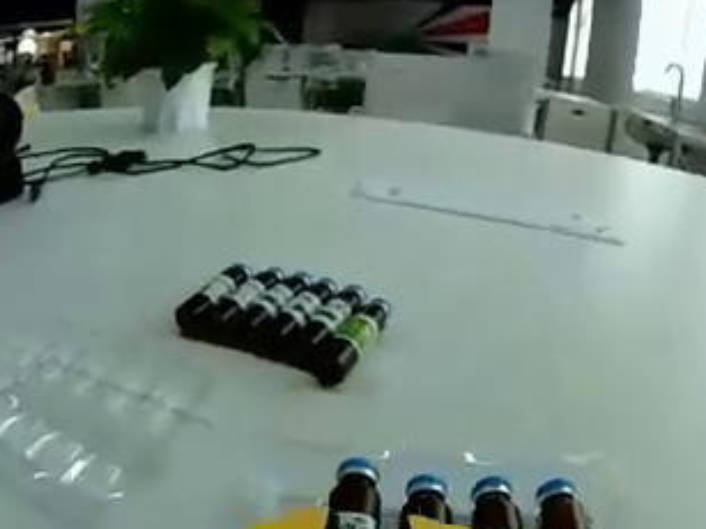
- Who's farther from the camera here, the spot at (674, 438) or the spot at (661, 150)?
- The spot at (661, 150)
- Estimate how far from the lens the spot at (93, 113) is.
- Approx. 1211 mm
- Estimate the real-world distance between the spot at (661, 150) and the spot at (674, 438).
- Approx. 2264 mm
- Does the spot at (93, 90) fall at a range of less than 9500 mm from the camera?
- Yes
